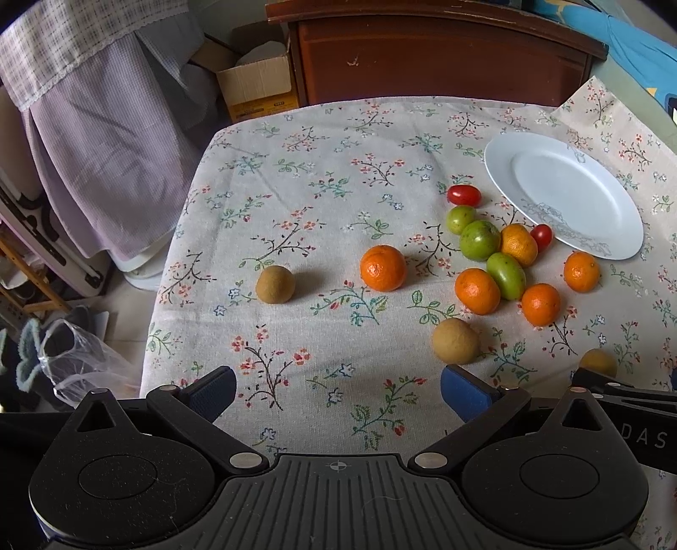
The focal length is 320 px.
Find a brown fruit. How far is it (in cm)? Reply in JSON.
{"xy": [275, 284], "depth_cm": 20.7}
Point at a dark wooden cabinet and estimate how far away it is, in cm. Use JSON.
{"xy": [440, 55], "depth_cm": 31.3}
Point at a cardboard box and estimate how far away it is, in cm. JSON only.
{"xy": [258, 89], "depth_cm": 44.6}
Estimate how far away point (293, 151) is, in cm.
33.4
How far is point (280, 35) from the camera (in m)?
0.562
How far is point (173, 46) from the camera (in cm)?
33.5
